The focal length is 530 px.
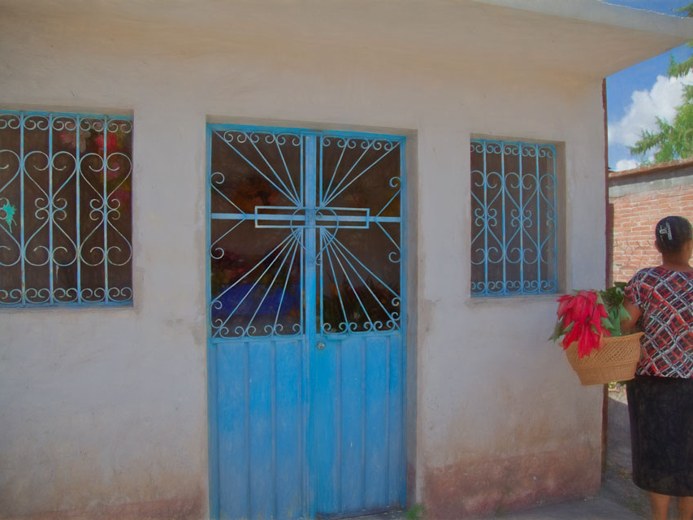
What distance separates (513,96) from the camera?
3.59 meters

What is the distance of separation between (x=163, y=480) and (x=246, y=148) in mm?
1968

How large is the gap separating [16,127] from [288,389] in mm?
2118

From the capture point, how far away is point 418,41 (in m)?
3.13

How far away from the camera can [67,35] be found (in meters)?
2.87

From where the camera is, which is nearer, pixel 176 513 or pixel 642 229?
pixel 176 513

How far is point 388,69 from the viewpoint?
3331 mm

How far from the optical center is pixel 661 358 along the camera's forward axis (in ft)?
9.55

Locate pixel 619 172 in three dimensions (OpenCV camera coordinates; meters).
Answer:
(3.94, -1.26, 7.63)

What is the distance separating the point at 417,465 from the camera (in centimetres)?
334

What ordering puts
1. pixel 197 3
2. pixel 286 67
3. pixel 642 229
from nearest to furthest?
pixel 197 3 → pixel 286 67 → pixel 642 229

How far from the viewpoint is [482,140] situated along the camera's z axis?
3.60 metres

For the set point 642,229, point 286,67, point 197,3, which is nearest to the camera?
point 197,3

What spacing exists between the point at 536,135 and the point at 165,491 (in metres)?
3.22

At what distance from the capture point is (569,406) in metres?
3.68

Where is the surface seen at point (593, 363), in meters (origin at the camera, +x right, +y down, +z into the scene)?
(1.34, 0.56, 2.86)

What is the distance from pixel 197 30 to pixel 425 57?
1.37 m

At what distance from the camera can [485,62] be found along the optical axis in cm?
344

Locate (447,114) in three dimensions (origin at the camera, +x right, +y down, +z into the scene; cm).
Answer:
(65, -94, 343)

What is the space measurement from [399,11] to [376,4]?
151 millimetres

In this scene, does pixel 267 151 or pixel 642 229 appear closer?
pixel 267 151

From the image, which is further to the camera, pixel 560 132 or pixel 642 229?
pixel 642 229

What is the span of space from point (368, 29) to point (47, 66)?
1735 mm
